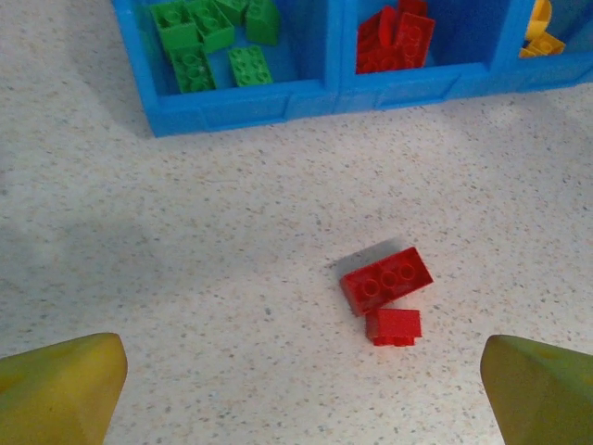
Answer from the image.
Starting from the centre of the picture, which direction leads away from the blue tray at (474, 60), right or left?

left

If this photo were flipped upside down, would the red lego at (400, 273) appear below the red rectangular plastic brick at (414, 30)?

no

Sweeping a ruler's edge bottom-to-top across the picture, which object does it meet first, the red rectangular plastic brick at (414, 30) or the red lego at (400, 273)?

the red lego

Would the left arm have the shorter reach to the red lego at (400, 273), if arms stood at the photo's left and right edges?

no

